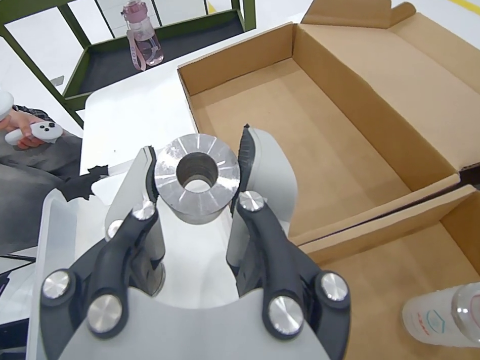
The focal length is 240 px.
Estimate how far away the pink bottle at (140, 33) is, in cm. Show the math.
True size: about 9.6 cm
Edges: (127, 38), (154, 29)
Apparent size = sqrt((154 - 127)^2 + (38 - 29)^2) = 28 px
Distance from the camera = focal length * true size / apparent size = 240 * 9.6 / 28 = 82.3 cm
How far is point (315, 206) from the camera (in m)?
0.284
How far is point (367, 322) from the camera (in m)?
0.211
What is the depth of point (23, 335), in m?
0.542
